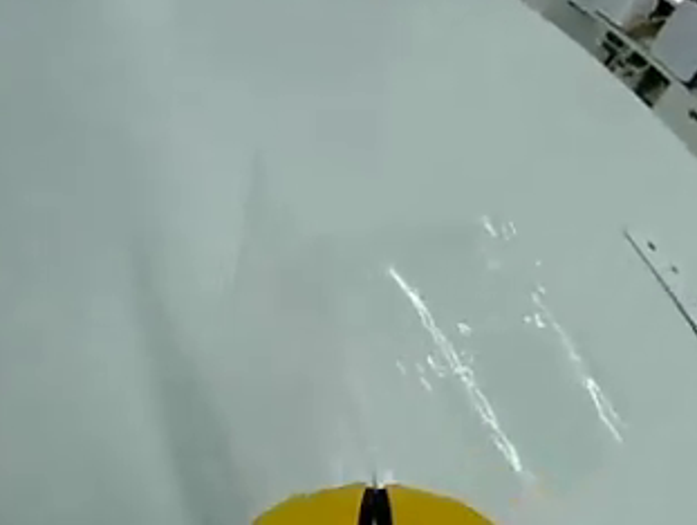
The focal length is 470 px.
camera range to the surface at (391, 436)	18.7 centimeters
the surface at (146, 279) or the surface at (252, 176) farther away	the surface at (252, 176)
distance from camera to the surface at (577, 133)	51.6 centimeters
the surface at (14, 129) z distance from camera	21.3 centimeters
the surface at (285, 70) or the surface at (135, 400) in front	the surface at (135, 400)
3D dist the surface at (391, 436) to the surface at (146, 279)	12.3 centimeters
